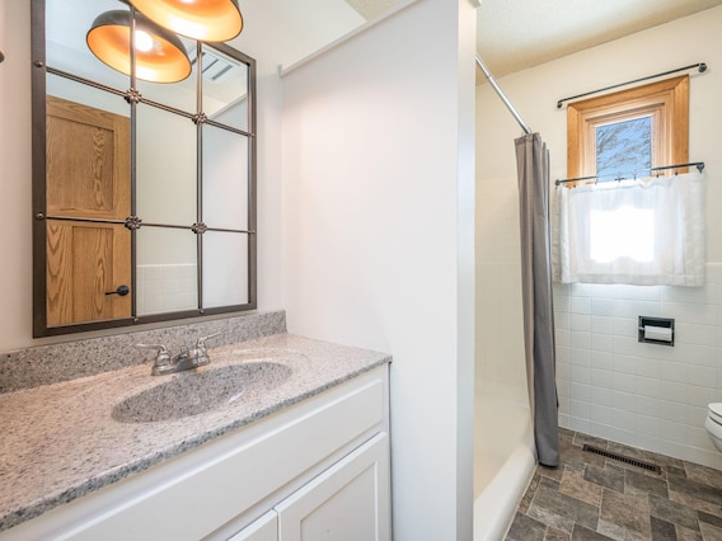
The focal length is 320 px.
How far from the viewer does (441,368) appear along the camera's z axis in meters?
1.02

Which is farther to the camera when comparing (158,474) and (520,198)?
(520,198)

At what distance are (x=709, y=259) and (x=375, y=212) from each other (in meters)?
1.99

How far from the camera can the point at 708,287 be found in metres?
1.76

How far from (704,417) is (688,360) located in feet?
1.06

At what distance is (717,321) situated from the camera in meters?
1.74

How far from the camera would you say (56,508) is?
0.50 m

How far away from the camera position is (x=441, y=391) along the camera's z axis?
1.02m

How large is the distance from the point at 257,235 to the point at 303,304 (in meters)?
0.36

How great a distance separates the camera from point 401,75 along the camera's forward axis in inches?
42.8

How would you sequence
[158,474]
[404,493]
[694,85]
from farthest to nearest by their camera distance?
[694,85], [404,493], [158,474]

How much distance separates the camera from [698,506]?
1.49 meters

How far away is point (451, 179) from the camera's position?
0.98 m

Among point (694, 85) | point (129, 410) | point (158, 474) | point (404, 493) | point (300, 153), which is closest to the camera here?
point (158, 474)

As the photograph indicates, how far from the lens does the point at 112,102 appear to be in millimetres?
1041

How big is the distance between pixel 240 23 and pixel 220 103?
431mm

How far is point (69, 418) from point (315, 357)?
2.06ft

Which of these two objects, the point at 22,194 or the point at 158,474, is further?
the point at 22,194

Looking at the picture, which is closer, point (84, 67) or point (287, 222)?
point (84, 67)

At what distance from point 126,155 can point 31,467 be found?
895 mm

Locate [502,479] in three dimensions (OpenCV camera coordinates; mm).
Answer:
(699, 1030, 1571)

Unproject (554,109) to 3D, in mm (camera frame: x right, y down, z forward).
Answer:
(1361, -1125, 2228)

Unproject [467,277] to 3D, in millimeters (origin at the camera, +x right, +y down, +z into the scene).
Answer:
(339, 23, 1019)
